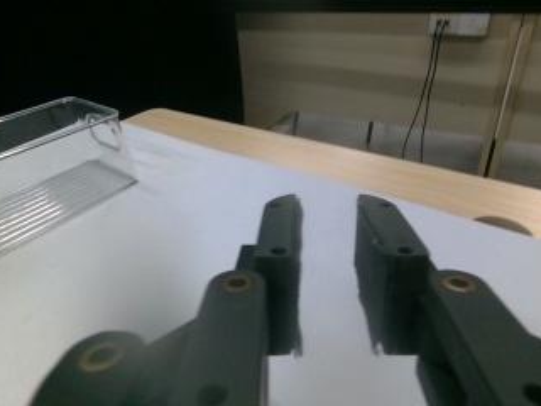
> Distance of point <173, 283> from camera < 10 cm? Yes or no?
no
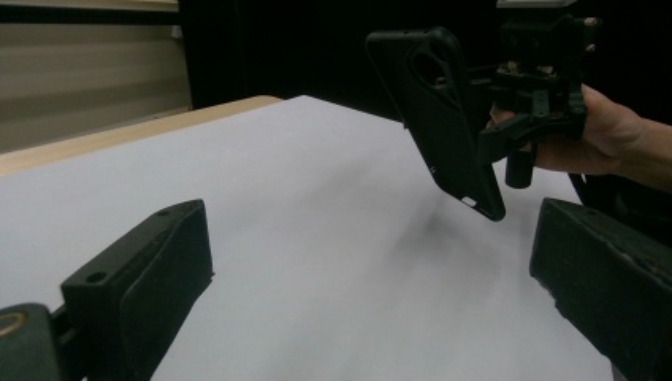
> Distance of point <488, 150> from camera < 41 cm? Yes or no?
yes
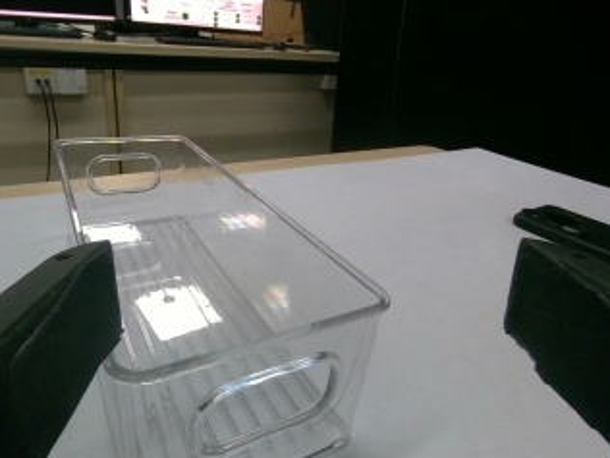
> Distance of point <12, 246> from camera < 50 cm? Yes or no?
yes
